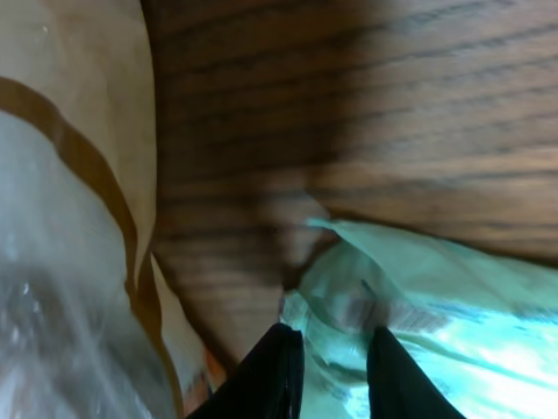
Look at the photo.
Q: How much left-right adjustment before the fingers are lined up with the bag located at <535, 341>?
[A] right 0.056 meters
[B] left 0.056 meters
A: A
